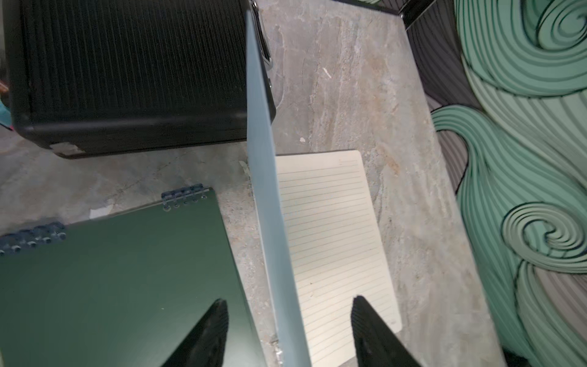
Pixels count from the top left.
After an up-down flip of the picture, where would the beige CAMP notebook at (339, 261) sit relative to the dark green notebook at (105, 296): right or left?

Right

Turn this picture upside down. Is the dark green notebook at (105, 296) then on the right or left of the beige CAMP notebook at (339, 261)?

Right

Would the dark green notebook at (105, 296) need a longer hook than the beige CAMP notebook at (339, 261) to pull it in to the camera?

No

